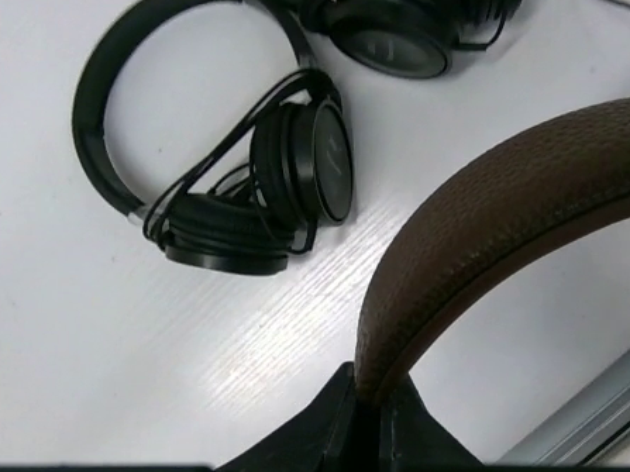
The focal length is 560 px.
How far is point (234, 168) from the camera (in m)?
0.33
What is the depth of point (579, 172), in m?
0.09
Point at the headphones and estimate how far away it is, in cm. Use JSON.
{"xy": [237, 227], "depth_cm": 28.0}
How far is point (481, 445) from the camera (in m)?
0.35
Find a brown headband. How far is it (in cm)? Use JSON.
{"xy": [608, 164], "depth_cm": 9.1}
